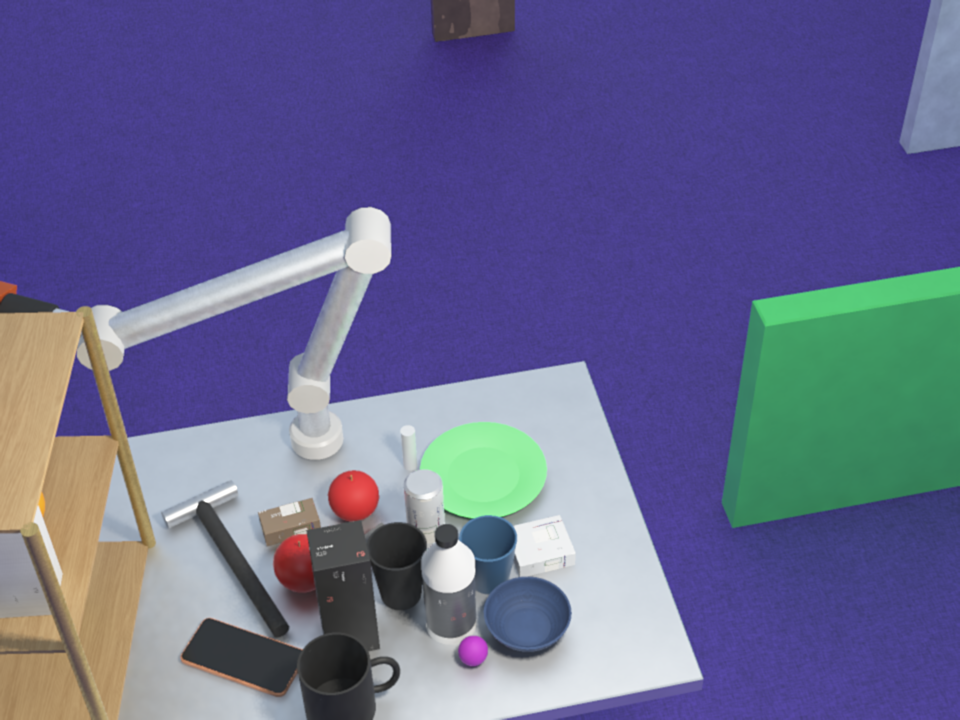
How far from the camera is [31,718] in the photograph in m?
1.939

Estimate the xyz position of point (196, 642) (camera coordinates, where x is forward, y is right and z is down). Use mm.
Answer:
(2014, -380, 379)

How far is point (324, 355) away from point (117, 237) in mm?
2106

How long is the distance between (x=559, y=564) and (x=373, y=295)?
6.155 ft

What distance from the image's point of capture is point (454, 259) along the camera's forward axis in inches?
156.09

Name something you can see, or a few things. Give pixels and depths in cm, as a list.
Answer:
- box (542, 547): 209.1 cm
- bowl (527, 613): 204.3 cm

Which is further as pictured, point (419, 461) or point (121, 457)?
point (419, 461)

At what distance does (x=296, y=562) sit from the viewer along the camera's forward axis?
6.659 ft

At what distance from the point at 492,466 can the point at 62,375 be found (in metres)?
0.712

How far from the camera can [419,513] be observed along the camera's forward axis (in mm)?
2047

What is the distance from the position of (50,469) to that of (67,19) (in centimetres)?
321.8

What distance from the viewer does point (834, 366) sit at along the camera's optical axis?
9.851ft

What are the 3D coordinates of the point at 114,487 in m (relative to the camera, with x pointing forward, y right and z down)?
(2.218, -0.539, 0.188)

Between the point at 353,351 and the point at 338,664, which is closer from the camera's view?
the point at 338,664

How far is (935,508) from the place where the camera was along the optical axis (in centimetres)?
334.8

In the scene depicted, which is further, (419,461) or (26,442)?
(419,461)

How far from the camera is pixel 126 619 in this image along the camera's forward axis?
2045 mm

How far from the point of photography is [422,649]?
2.010m
